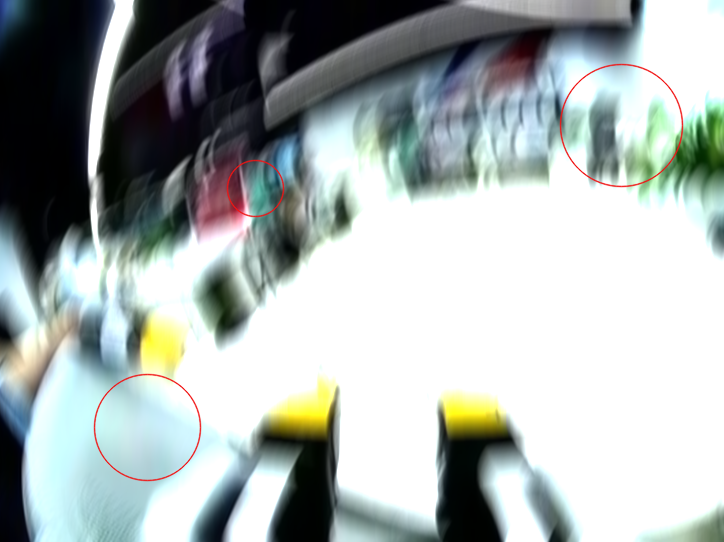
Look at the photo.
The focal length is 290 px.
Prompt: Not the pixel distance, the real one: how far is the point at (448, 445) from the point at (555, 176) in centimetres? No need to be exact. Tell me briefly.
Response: About 326 centimeters.

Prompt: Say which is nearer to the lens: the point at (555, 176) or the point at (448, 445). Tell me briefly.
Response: The nearer one is the point at (448, 445).

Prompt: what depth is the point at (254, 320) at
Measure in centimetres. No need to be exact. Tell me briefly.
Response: Maybe 70 centimeters.

